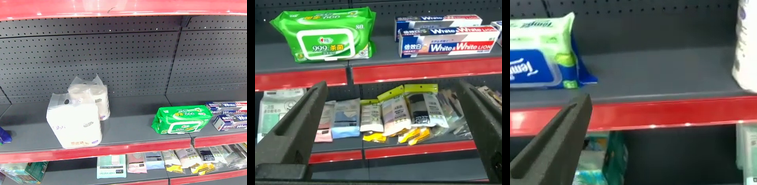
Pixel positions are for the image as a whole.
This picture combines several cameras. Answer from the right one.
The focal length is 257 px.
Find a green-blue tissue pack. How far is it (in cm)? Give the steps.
Position in the image: (511, 50)
Opposite edges: (510, 88), (511, 20)
Size in pixels = √((511 - 510)² + (88 - 20)²) = 68 px
Physical size ≈ 9.6 cm
Distance from the camera = focal length · physical size / size in pixels = 257 · 9.6 / 68 = 36.3 cm
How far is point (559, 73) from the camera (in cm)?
36.1
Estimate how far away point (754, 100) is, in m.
0.357
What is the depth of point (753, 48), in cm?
31.9
